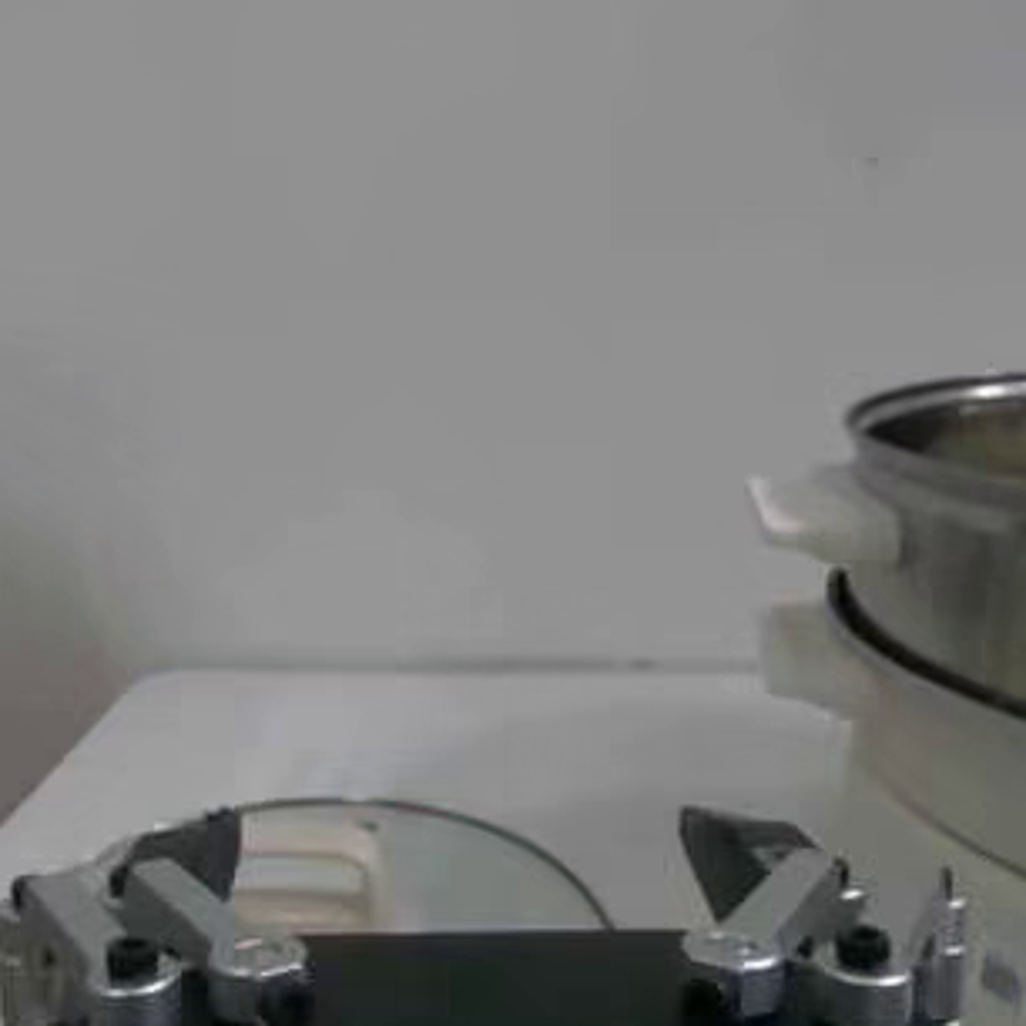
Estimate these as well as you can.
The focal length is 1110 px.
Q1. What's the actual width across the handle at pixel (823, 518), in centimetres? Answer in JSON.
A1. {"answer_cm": 4.6}

